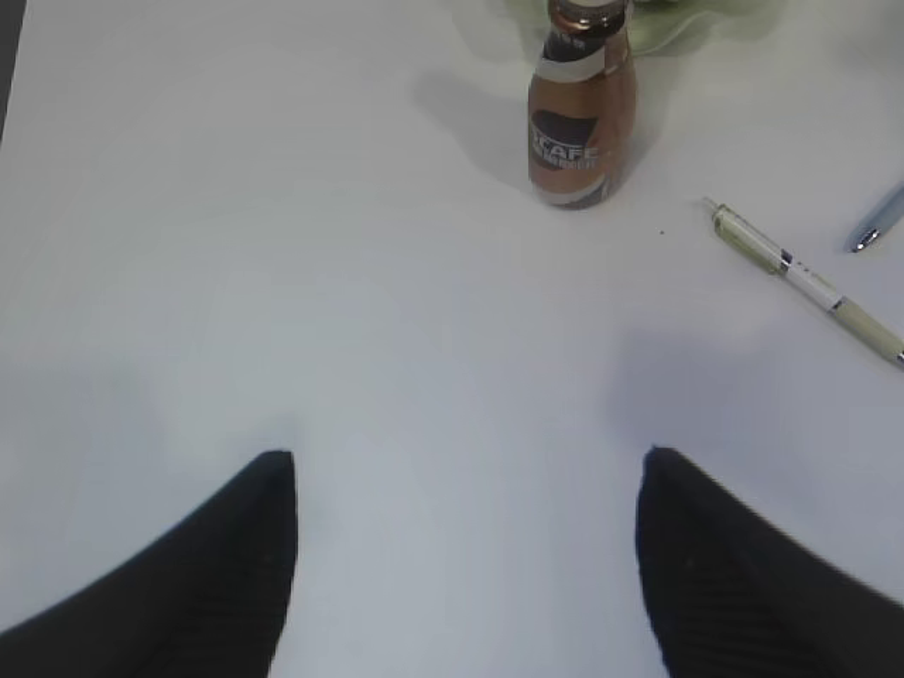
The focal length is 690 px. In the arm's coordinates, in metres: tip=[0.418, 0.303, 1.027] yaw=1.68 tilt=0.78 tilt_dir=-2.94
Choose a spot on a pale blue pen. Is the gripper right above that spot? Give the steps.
Pale blue pen: at (873, 232)
Going straight down, the gripper lands at: (503, 577)
Error right in the picture ~ 0.212 m
Error up in the picture ~ 0.182 m
Picture right, in the arm's axes = (cos(yaw), sin(yaw)) = (cos(1.68), sin(1.68)) = (-0.109, 0.994)
Picture up, in the arm's axes = (-sin(yaw), cos(yaw)) = (-0.994, -0.109)
Move = error right * picture right + error up * picture up = 0.212 * (-0.109, 0.994) + 0.182 * (-0.994, -0.109) = (-0.204, 0.191) m
Target = tip + move = (0.418, 0.303) + (-0.204, 0.191) = (0.214, 0.494) m
Distance to move = sqrt((-0.204)**2 + 0.191**2) = 0.279 m
Lined up (within 0.02 m)? 0.279 >= 0.02, so no
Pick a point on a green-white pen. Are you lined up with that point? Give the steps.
Green-white pen: at (732, 226)
Going straight down, the gripper lands at: (503, 577)
Error right in the picture ~ 0.137 m
Error up in the picture ~ 0.191 m
Picture right, in the arm's axes = (cos(yaw), sin(yaw)) = (cos(1.68), sin(1.68)) = (-0.109, 0.994)
Picture up, in the arm's axes = (-sin(yaw), cos(yaw)) = (-0.994, -0.109)
Move = error right * picture right + error up * picture up = 0.137 * (-0.109, 0.994) + 0.191 * (-0.994, -0.109) = (-0.205, 0.115) m
Target = tip + move = (0.418, 0.303) + (-0.205, 0.115) = (0.213, 0.418) m
Distance to move = sqrt((-0.205)**2 + 0.115**2) = 0.235 m
Lined up (within 0.02 m)? 0.235 >= 0.02, so no
